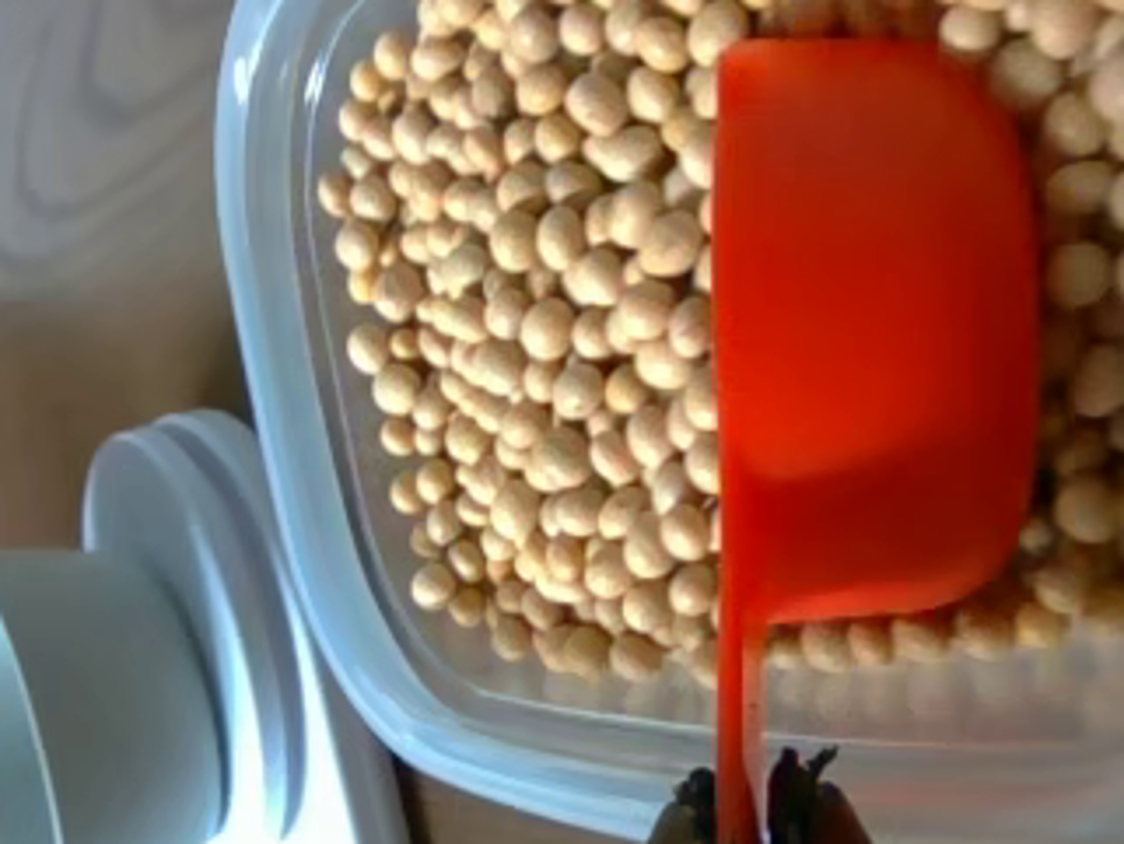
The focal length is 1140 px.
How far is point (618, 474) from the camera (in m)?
0.149
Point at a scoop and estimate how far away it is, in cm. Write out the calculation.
Position in the image: (873, 201)
Edge pixels: (722, 460), (1030, 457)
Size in pixels = sqrt((1030 - 722)^2 + (460 - 457)^2) = 308 px
True size: about 2.9 cm
Depth = focal length * true size / size in pixels = 1140 * 2.9 / 308 = 10.7 cm
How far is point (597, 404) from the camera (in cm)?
14.9
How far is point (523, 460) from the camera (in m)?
0.159
